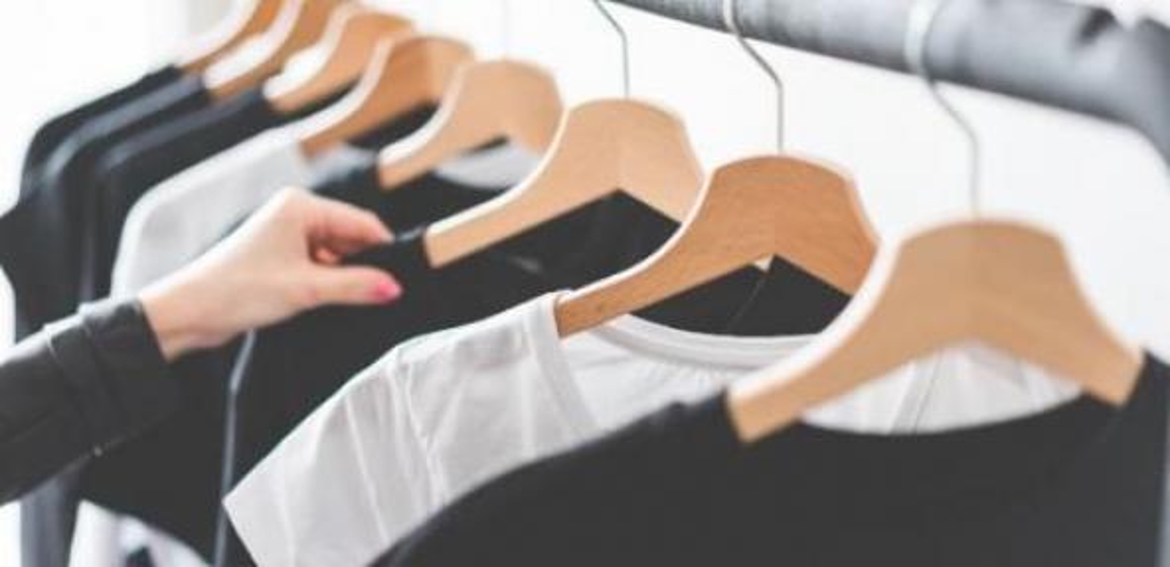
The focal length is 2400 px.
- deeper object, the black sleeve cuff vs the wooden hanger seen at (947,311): the black sleeve cuff
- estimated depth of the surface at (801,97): 1.9m
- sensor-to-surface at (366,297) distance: 1.6m
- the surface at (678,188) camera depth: 1.6m
